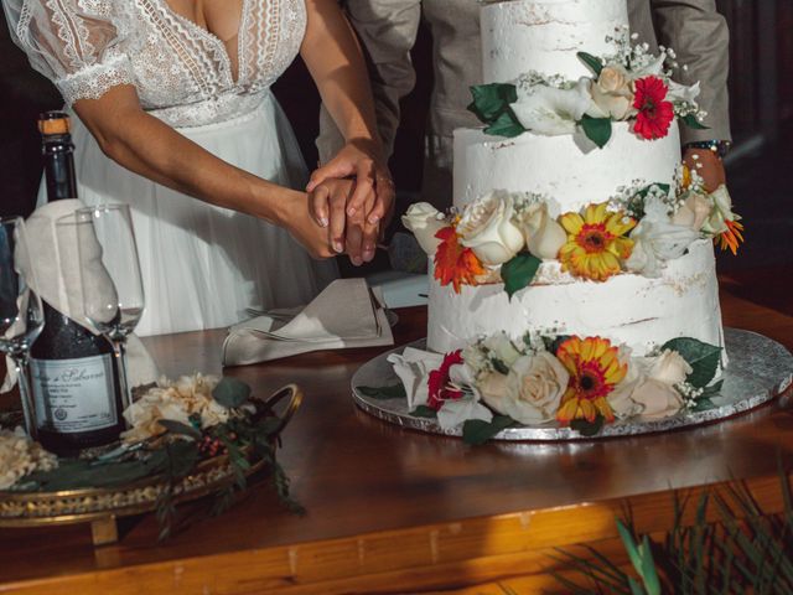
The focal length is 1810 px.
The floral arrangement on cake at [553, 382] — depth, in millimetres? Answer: about 1668 millimetres
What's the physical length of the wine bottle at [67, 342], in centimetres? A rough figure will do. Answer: about 30 centimetres
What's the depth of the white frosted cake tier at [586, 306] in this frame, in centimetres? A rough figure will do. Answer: about 173 centimetres
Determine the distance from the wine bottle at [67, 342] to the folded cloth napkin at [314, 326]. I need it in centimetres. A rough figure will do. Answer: about 52 centimetres
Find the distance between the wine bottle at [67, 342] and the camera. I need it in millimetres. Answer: about 1634 millimetres
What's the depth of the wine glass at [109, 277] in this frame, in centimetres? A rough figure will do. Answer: about 159 centimetres
